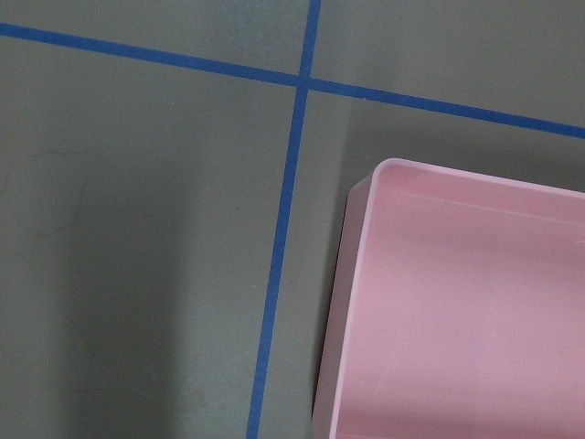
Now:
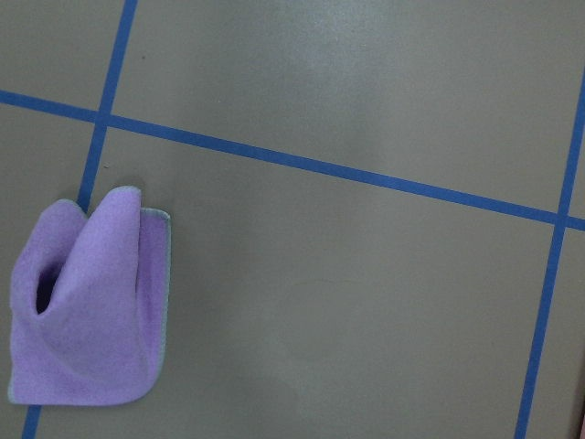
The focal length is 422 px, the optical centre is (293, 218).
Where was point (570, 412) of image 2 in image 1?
[324, 271]
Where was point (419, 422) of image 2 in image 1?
[168, 287]
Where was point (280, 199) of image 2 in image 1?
[7, 71]
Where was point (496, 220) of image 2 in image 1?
[236, 84]
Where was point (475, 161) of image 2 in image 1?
[211, 25]
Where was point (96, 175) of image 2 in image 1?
out of view
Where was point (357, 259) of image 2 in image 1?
[93, 128]
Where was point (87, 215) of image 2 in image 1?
out of view
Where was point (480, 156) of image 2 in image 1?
[216, 20]
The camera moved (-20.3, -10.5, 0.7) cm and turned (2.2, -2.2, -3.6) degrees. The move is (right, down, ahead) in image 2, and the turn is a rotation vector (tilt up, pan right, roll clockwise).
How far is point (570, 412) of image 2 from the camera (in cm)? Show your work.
Match in image 1: (324, 271)
Lens distortion: small
Corrected for the turn = (324, 271) rotated by (-2.2, 2.2, 3.6) degrees = (337, 290)
Parallax in x = 337 - 570 = -233 px
Pixels from centre = 337 - 293 = 44 px
Depth = (focal length · move right - pixels from centre · move ahead) / parallax = (422 · (-20.3) - 44 · 0.7) / (-233) = (-8566.6 - 30.8) / (-233) = -8597.4 / (-233) = 36.9 cm
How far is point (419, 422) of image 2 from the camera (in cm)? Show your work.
Match in image 1: (168, 287)
Lens distortion: small
Corrected for the turn = (168, 287) rotated by (-2.2, 2.2, 3.6) degrees = (180, 295)
Parallax in x = 180 - 419 = -239 px
Pixels from centre = 180 - 293 = -113 px
Depth = (focal length · move right - pixels from centre · move ahead) / parallax = (422 · (-20.3) - (-113) · 0.7) / (-239) = (-8566.6 - (-79.1)) / (-239) = -8487.5 / (-239) = 35.5 cm
